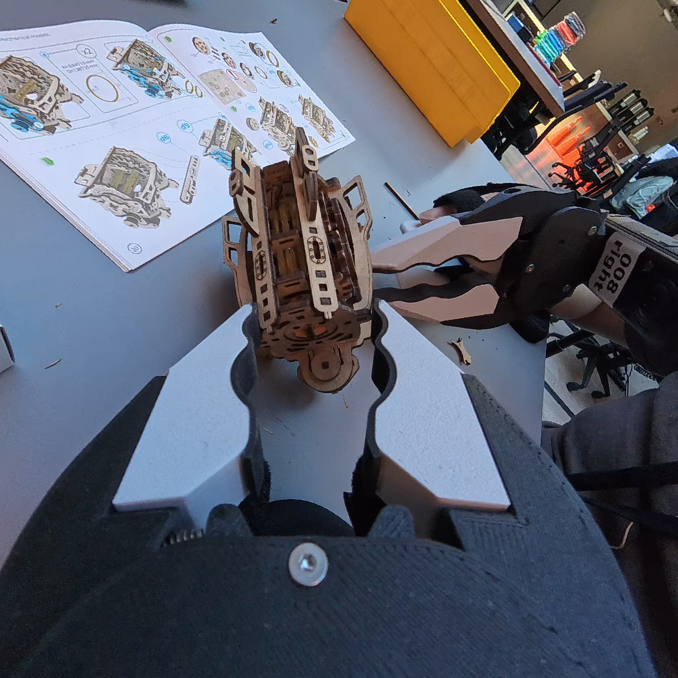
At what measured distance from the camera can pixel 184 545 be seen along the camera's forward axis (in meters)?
0.05

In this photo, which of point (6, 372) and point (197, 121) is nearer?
point (6, 372)

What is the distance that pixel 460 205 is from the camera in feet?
0.74

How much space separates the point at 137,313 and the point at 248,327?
7.2 centimetres

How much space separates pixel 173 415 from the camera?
0.256ft

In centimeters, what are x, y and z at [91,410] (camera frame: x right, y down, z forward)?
(-9.8, 2.8, 12.5)

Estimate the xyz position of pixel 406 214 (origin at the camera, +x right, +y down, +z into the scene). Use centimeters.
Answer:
(7.2, -13.6, 36.3)

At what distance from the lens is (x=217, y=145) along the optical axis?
0.22 m

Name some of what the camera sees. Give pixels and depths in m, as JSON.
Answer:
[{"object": "grey table", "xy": [73, 345], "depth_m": 0.130}, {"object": "partly built wooden model", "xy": [299, 255], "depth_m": 0.143}, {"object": "open instruction booklet", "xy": [102, 118], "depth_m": 0.178}, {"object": "yellow bin", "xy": [427, 54], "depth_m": 0.493}]

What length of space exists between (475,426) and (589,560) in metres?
0.03

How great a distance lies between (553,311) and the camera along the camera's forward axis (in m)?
0.42

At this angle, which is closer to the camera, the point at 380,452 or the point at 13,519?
the point at 380,452

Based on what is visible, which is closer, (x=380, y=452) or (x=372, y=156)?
(x=380, y=452)

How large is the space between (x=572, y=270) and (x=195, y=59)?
1.039 ft

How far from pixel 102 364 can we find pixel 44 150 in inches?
4.51

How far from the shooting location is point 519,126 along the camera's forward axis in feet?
6.38

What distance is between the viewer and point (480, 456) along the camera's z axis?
0.07 metres

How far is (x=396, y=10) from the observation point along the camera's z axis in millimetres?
475
